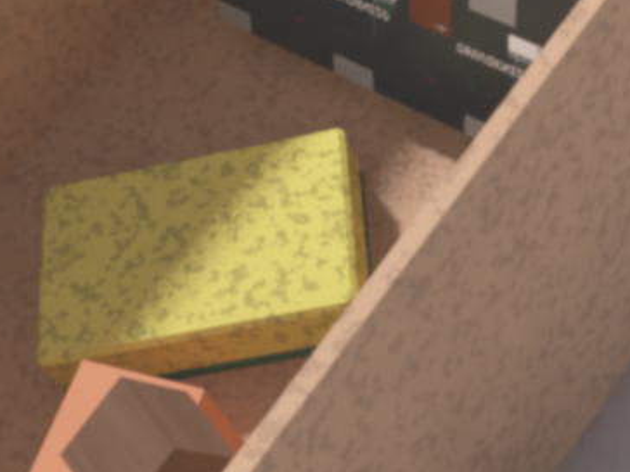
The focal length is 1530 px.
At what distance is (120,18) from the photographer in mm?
627

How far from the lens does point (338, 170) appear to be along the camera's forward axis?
536 mm

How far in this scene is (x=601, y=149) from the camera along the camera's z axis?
1.343ft

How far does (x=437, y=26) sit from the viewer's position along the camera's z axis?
1.731 feet

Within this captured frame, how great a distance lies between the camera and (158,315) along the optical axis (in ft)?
1.723

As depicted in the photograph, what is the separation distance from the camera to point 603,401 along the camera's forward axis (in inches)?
19.72

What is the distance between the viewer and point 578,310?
0.447m

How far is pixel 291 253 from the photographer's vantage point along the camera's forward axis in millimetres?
524

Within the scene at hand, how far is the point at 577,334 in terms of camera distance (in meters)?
0.455
